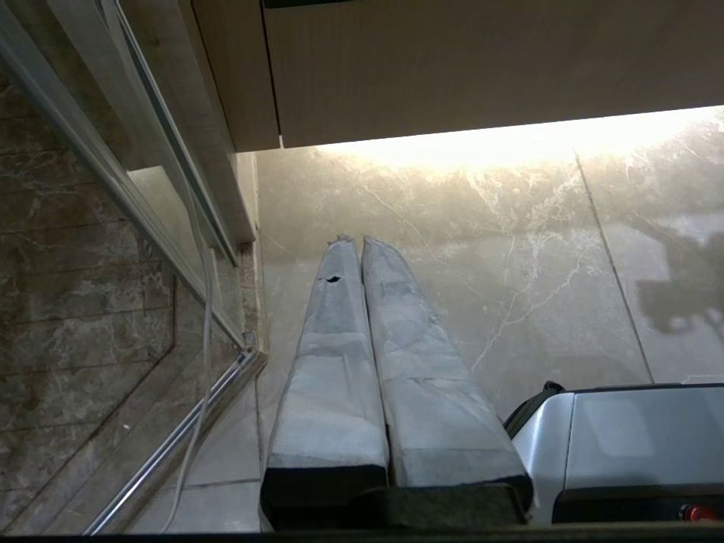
[request] Camera-wise, the surface at (347, 219) or the surface at (148, 181), which is closer?
[reply] surface at (148, 181)
[request] I'd like to know which is nearer the camera: the surface at (204, 172) or the surface at (242, 359).
[reply] surface at (204, 172)
[request] Measure how far the surface at (242, 359) and the surface at (347, 219) are from each other. (in inches)
[reply] 11.8
[request] Distance of the surface at (99, 472) from the lens (inches)?
[reply] 24.6
[request] How far into the scene is the surface at (139, 423), counting from the camera (inches)?
[reply] 25.6
[request] How far from the surface at (204, 172) is the surface at (139, 423) (inches)?
[reply] 14.4
[request] What depth would a depth sensor at the camera report for the surface at (398, 51) (inches)?
[reply] 19.8
